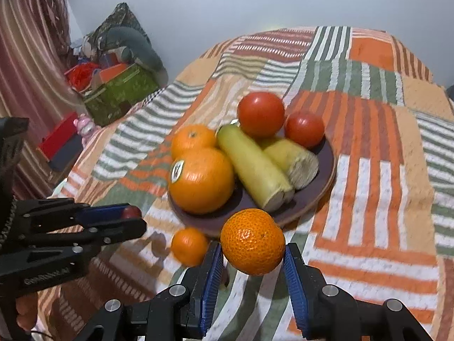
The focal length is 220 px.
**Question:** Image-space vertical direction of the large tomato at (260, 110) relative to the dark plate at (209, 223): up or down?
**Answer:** up

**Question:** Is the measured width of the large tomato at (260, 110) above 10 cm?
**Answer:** no

